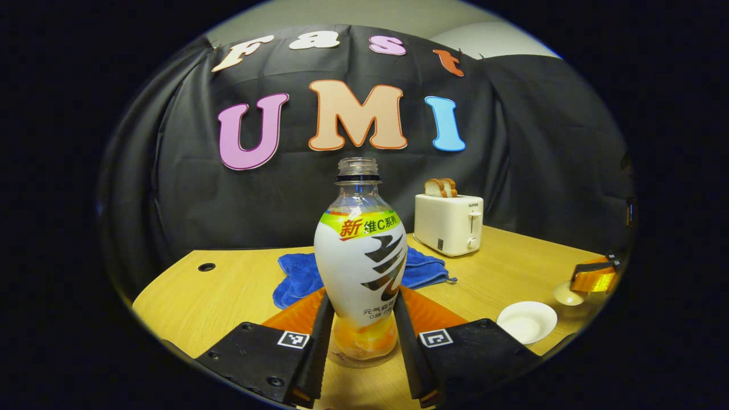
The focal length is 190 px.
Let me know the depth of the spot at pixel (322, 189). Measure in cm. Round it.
About 58 cm.
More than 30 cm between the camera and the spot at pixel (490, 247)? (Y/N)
Y
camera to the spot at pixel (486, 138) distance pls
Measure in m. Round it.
0.69 m, roughly.
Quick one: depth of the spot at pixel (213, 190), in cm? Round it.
I'd estimate 46 cm.
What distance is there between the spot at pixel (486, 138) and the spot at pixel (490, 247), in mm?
Somewhere around 615 mm.
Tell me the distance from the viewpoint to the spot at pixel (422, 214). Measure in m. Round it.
It's roughly 0.51 m from the lens.
